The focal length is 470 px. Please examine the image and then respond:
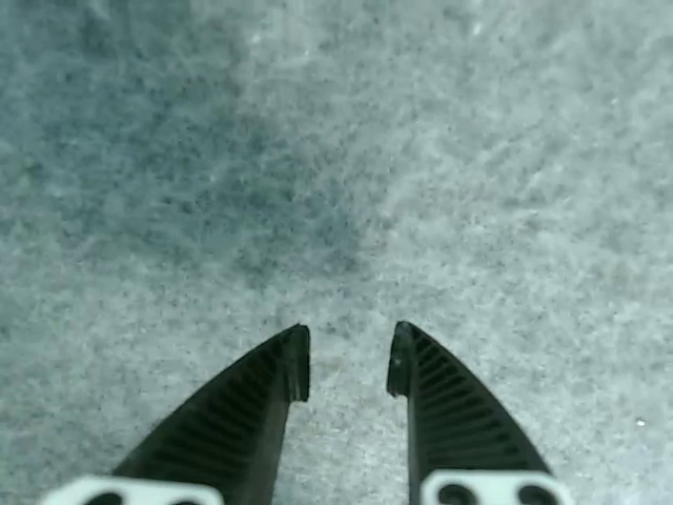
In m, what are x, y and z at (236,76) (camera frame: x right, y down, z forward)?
(-0.030, -0.048, 0.128)

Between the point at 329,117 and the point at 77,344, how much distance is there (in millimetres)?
102

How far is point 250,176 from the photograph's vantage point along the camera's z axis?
0.134m

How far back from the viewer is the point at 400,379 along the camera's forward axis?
0.378ft

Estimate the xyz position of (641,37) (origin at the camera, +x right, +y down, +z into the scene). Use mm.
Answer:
(79, -58, 126)

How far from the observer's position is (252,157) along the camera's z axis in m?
0.133

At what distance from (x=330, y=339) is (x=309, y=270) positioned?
23 millimetres

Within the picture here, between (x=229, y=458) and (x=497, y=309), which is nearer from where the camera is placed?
(x=229, y=458)

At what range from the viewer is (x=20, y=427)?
5.96 inches

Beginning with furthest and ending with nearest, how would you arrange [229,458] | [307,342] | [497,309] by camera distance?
[497,309] > [307,342] > [229,458]

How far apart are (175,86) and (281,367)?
80 mm

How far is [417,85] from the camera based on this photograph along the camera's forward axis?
128 mm

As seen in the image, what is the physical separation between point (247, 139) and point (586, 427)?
0.138 m

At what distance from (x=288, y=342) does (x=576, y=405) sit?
0.321 feet

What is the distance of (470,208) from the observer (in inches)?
5.36

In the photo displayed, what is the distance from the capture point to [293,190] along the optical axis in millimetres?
135

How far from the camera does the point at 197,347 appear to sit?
0.146m

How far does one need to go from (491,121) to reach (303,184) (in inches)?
2.16

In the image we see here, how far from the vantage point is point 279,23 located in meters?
0.125

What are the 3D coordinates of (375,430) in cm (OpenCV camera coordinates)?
(0.9, 5.7, 15.3)

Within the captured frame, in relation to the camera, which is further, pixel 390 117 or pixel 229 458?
pixel 390 117

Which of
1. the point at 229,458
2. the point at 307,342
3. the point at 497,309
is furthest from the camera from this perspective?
the point at 497,309
